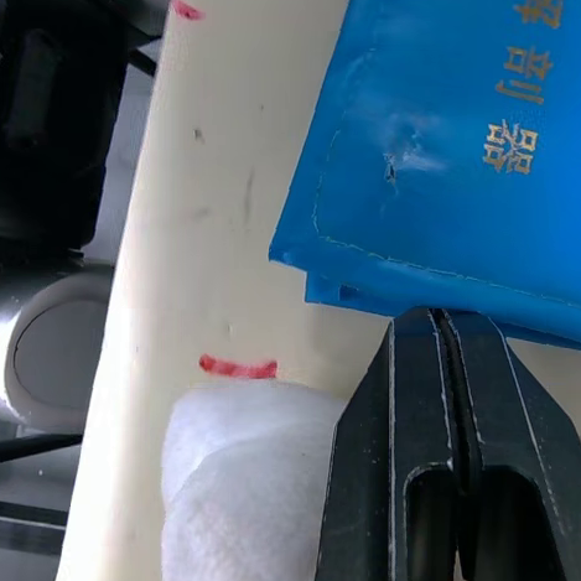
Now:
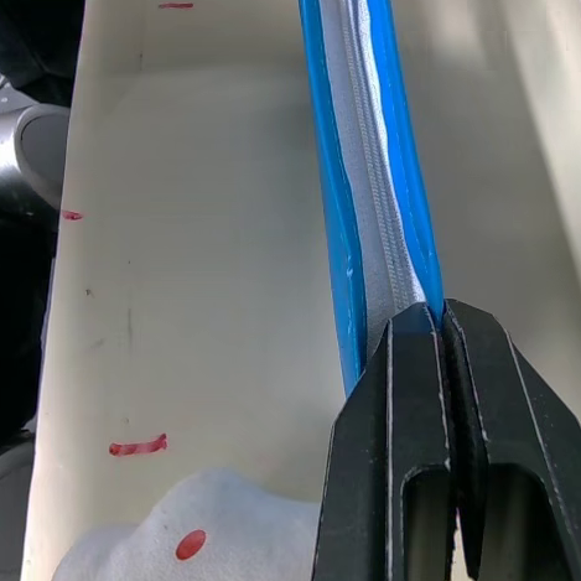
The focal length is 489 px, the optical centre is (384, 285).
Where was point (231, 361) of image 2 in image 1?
hidden
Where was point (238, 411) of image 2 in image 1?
hidden
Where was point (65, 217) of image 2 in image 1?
[176, 11]
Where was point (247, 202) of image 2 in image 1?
hidden
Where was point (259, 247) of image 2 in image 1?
hidden
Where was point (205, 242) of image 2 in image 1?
hidden
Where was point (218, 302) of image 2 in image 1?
hidden
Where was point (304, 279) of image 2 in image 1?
hidden
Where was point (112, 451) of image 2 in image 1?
[203, 364]
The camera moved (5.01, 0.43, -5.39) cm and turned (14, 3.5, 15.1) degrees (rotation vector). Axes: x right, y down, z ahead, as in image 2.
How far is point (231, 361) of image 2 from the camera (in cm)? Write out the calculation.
In image 1: hidden, so can't triangulate
Depth by eye ≈ 17.2 cm
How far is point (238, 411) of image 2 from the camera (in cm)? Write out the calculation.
In image 1: hidden, so can't triangulate
Depth by eye ≈ 16.7 cm
